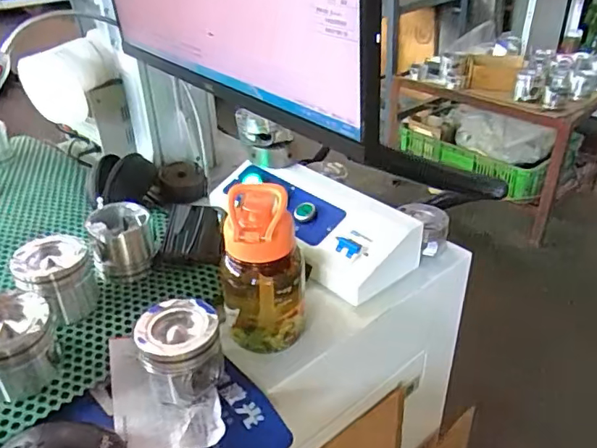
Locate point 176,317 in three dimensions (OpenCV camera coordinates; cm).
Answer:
(-12.1, 9.3, 52.1)

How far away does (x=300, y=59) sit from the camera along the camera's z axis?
446 millimetres

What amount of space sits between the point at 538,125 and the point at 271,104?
1.512 meters

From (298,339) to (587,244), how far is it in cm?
159.2

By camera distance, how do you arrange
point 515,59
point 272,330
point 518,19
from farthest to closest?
point 518,19
point 515,59
point 272,330

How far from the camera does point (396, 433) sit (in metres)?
0.740

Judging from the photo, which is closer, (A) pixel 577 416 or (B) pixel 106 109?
(B) pixel 106 109

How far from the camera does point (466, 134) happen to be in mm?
1934

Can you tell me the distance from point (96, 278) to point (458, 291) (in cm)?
48.0

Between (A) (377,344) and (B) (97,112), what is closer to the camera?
(A) (377,344)

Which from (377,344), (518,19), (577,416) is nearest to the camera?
(377,344)

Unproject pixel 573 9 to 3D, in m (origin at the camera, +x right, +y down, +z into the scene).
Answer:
(1.209, -0.941, 2.307)

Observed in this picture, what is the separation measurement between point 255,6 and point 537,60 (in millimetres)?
1733

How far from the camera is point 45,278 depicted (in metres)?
0.551

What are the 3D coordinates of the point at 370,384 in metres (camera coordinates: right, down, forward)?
(0.091, 0.202, 0.661)

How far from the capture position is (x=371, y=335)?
2.029 feet

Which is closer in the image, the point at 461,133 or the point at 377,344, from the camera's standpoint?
the point at 377,344

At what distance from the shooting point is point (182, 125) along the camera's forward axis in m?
0.873

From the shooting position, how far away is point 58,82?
85.4 cm

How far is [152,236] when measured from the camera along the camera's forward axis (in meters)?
0.656

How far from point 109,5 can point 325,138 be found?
20.18 inches

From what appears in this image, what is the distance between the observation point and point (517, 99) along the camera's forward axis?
172.3cm

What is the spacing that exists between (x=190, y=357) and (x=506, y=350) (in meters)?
1.485
